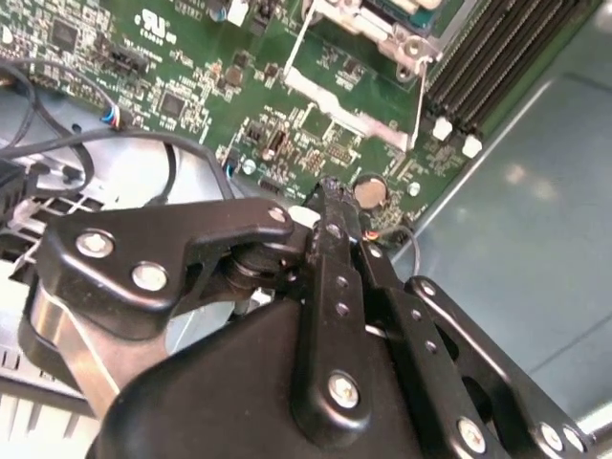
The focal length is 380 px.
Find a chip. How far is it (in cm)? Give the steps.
Position in the image: (64, 35)
Edges: (50, 32), (76, 39)
Apparent size = sqrt((76 - 50)^2 + (39 - 32)^2) = 27 px
Physical size ≈ 1.2 cm
Depth = focal length * physical size / apparent size = 380 * 1.2 / 27 = 16.9 cm
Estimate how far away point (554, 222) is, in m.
0.156
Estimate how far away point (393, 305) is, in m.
0.094
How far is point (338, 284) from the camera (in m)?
0.091
